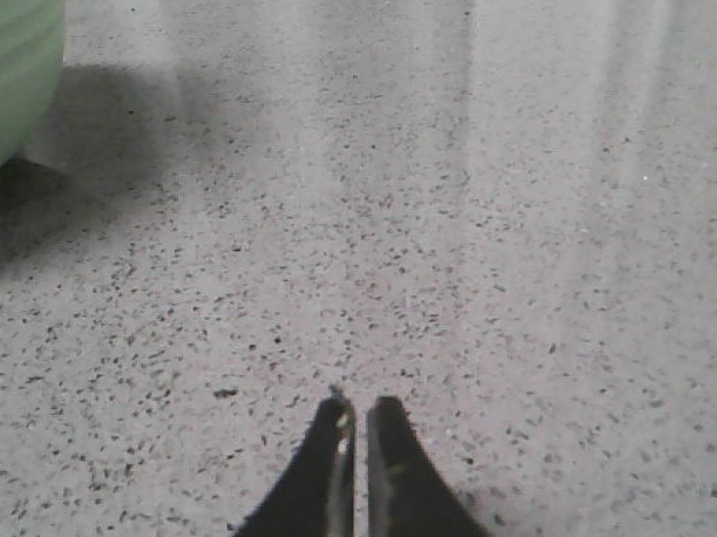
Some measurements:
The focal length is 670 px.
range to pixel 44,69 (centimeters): 23.9
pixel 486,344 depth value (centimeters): 18.6
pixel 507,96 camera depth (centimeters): 31.5
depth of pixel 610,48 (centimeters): 35.5
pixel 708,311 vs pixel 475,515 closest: pixel 475,515
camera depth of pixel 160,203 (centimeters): 25.6
